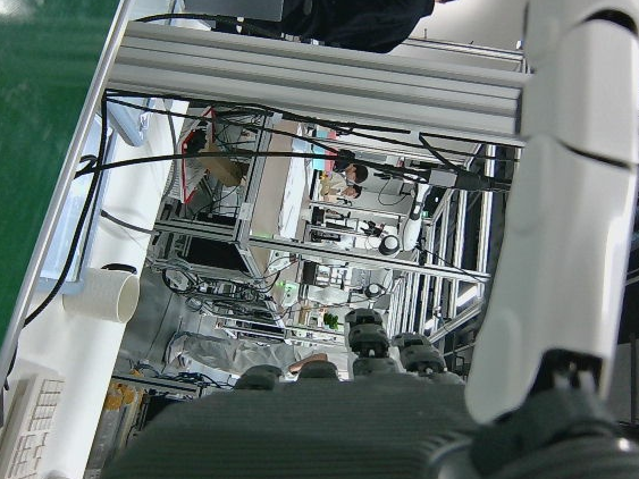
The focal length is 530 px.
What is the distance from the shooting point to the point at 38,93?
0.269 metres

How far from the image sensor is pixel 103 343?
102.4 centimetres

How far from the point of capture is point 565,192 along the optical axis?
72mm

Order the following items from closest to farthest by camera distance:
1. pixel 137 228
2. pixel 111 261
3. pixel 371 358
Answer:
pixel 371 358 → pixel 111 261 → pixel 137 228

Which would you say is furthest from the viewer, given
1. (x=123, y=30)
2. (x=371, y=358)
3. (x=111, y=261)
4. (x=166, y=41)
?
(x=111, y=261)

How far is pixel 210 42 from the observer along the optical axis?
459mm

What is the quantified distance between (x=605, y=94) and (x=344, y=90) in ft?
1.292

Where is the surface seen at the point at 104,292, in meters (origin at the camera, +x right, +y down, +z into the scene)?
(-0.343, 0.084, 0.843)

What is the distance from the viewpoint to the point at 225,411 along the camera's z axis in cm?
8.7

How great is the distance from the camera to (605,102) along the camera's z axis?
2.88 inches

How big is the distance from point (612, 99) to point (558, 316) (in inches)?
1.24

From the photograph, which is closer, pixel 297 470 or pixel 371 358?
pixel 297 470

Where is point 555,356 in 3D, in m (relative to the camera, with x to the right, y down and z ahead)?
(0.031, 0.016, 0.070)

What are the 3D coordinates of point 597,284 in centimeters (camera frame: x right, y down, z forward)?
(3.7, 0.6, 7.0)

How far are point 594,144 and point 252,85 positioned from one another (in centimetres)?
41.6

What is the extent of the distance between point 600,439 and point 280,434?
0.144 feet

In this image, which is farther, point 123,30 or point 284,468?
point 123,30

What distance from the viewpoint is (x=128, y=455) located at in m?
0.079

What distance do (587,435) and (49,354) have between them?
2.976ft

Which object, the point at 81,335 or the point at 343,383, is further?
the point at 81,335

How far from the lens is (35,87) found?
0.267 m

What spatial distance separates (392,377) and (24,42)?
0.244 metres

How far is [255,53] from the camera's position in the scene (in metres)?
0.456
